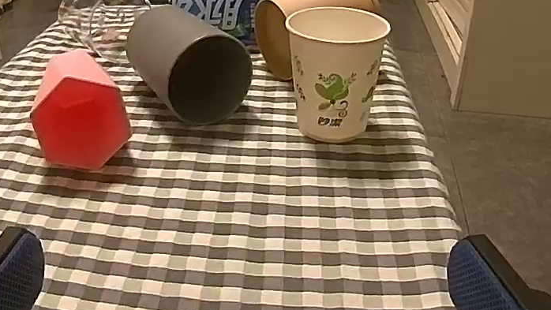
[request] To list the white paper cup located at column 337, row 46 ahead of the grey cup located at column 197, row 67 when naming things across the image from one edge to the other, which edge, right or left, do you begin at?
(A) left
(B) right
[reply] B
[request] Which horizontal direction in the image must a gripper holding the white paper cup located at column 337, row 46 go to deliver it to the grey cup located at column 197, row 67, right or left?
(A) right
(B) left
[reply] B
